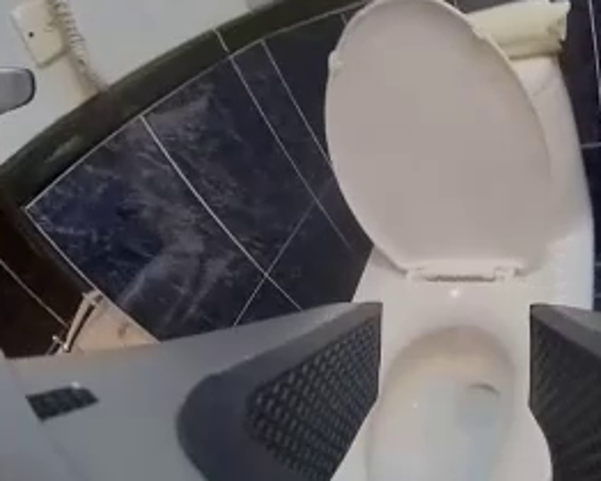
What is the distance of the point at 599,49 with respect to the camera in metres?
0.360

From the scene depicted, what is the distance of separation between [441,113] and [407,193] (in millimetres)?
153

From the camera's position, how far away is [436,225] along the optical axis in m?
0.538

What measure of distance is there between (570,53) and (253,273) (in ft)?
2.508

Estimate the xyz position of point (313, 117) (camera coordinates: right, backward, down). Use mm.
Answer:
(19, -860, -301)

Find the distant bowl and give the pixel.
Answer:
[455, 456]

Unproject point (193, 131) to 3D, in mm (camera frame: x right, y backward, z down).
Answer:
(-208, -672, -192)

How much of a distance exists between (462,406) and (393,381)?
146 mm

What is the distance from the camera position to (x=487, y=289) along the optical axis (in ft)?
1.617

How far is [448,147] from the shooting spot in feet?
1.460

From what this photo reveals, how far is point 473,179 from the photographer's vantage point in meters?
0.449

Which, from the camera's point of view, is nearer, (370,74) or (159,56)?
(370,74)

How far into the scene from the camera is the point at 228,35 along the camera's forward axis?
2.250 ft

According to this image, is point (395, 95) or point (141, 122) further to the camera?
point (141, 122)

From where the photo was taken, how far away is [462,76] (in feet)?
1.213

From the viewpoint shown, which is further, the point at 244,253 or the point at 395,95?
the point at 244,253

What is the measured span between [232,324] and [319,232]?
12.65 inches

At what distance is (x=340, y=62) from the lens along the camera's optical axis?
462 mm
